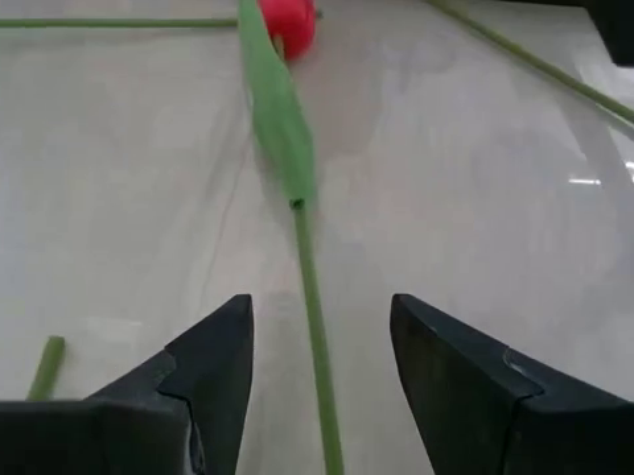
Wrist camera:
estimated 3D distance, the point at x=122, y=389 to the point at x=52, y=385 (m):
0.079
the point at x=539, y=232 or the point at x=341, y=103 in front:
point at x=539, y=232
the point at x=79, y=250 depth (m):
0.145
